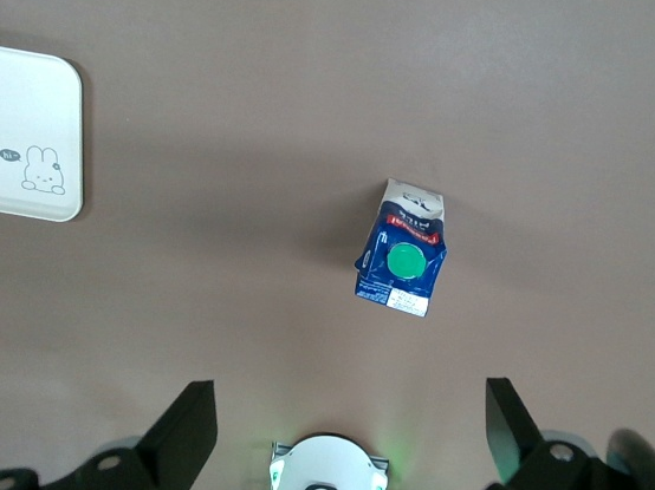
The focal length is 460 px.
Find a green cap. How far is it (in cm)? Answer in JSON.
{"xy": [406, 260], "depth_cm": 41.6}
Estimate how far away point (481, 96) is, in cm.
57.0
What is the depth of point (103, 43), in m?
0.574
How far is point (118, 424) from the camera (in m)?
0.733
